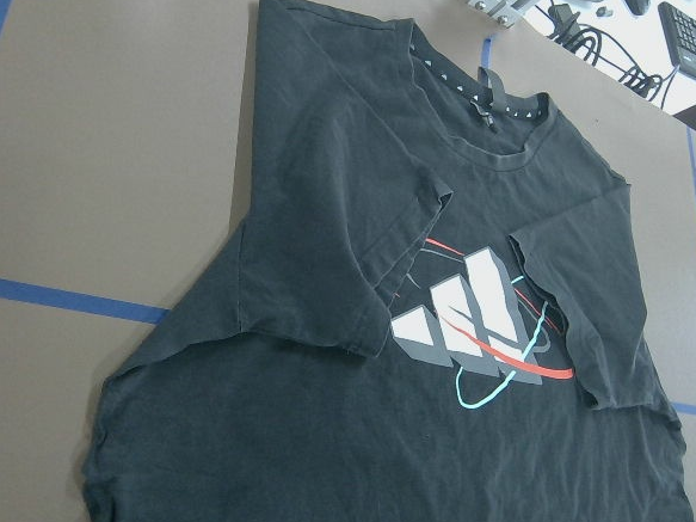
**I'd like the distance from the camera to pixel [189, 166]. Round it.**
37cm

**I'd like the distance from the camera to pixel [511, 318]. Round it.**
49cm

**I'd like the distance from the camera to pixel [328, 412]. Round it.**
37cm

